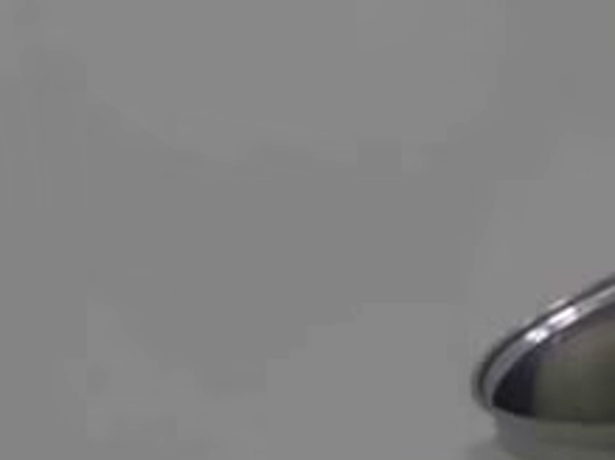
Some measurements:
Q1. Depth estimate for point [481, 7], please. Report lengths in cm. Roughly is fine. Format: JSON
A1. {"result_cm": 62}

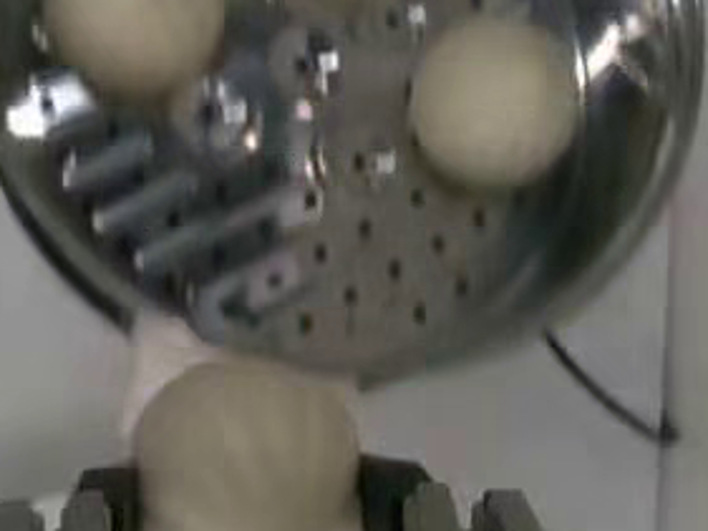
Q2. Depth estimate for point [328, 348], please. Report lengths in cm. Roughly is fine. Format: JSON
A2. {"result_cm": 37}

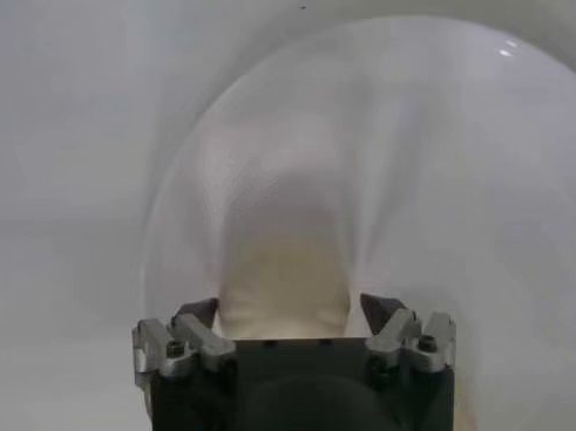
Q3. Depth estimate for point [446, 275], please. Report lengths in cm. Roughly is fine. Format: JSON
A3. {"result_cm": 25}

